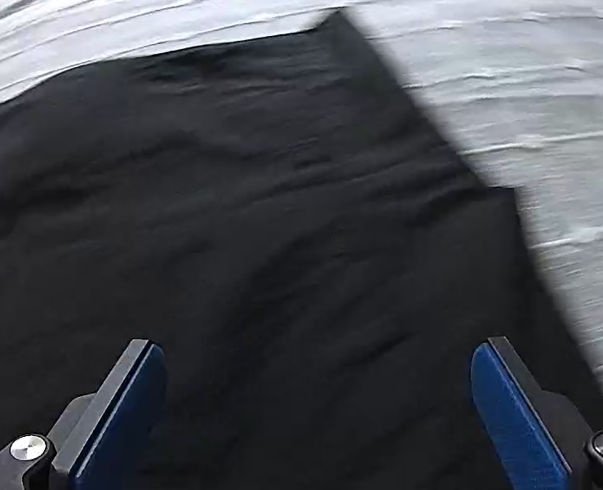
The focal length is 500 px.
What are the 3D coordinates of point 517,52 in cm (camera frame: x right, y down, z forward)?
(13.0, -11.4, 26.9)

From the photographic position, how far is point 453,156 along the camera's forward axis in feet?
0.697

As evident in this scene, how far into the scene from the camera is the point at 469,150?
22.4 cm

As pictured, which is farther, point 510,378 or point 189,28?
point 189,28

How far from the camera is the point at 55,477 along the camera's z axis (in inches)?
2.70

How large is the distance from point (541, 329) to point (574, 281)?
0.116 feet

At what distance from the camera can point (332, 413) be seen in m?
0.151

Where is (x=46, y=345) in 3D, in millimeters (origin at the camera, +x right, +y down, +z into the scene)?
(-102, 41, 182)

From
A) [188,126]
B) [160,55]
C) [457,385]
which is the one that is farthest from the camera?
[160,55]

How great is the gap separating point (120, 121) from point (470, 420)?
0.228 metres

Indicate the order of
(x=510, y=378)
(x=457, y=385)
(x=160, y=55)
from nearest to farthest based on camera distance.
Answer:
(x=510, y=378)
(x=457, y=385)
(x=160, y=55)

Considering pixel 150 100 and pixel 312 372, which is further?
pixel 150 100

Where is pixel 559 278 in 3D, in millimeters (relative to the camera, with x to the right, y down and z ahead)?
(99, 14, 178)

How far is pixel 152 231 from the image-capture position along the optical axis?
21.0 centimetres

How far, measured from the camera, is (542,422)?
0.080m

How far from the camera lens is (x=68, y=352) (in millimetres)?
179

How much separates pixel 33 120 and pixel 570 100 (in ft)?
1.043

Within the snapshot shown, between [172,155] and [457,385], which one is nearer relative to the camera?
[457,385]

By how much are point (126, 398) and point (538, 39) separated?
30.5 centimetres

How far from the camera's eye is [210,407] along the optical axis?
15.9 cm

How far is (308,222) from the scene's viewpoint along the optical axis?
197 mm

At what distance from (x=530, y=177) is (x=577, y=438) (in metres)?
0.159

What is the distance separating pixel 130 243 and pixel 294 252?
2.86 inches
